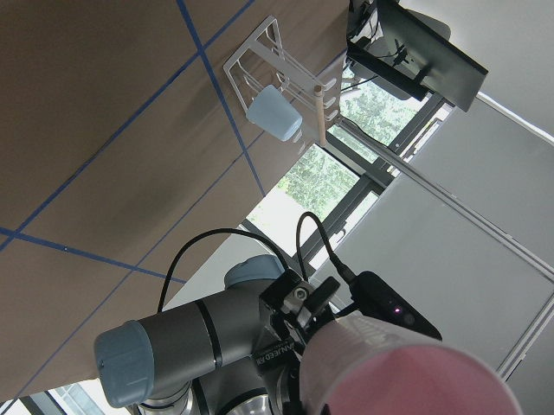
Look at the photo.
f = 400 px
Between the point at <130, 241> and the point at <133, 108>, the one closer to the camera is the point at <133, 108>.
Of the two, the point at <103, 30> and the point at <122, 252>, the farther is the point at <122, 252>.
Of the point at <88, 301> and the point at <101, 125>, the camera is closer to the point at <101, 125>.
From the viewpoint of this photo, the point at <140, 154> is 69.7cm away.
